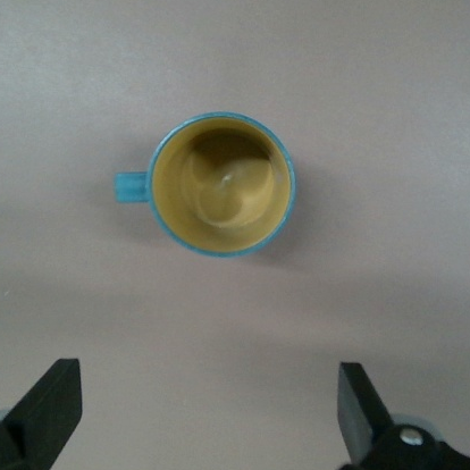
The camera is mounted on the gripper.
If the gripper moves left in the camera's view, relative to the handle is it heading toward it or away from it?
toward it

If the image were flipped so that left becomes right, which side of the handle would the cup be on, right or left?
left

